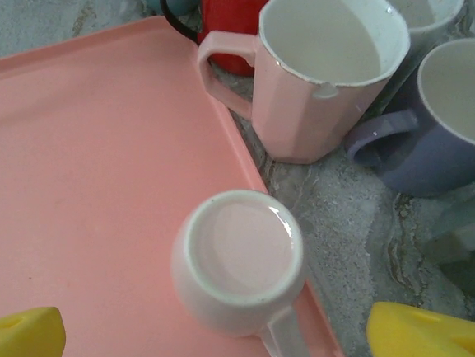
To wedge a folded napkin into the gap between the pale pink mug at x=323, y=57 and the handle at x=226, y=43, which side of the handle at x=226, y=43 should it go against, from the camera's view: right or left?

right

Which is horizontally closer to the image's left edge, the handle at x=226, y=43 or the pale pink mug at x=323, y=57?

the handle

Swinging the camera right or left: which one points it more away from the tray at x=90, y=140?

right

